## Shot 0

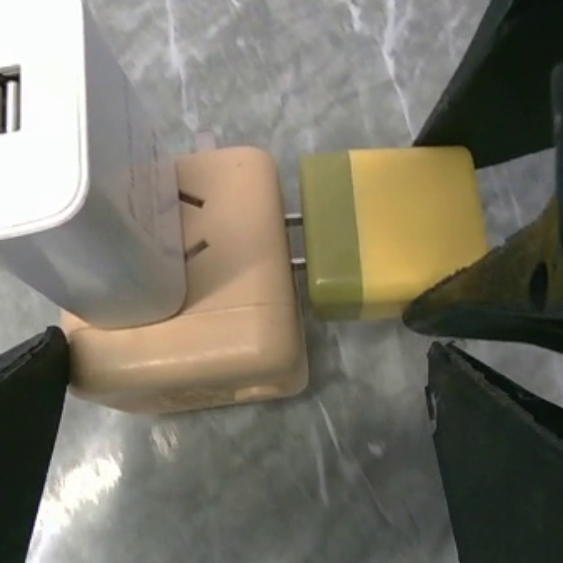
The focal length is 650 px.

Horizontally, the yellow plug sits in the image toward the right.
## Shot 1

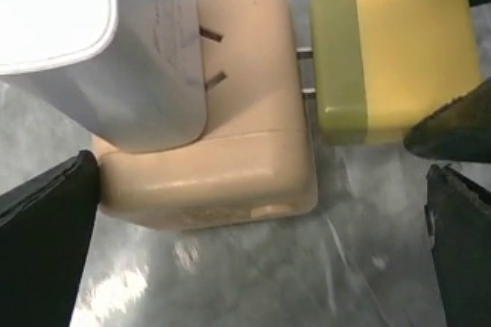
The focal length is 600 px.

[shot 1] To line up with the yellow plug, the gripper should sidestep right.
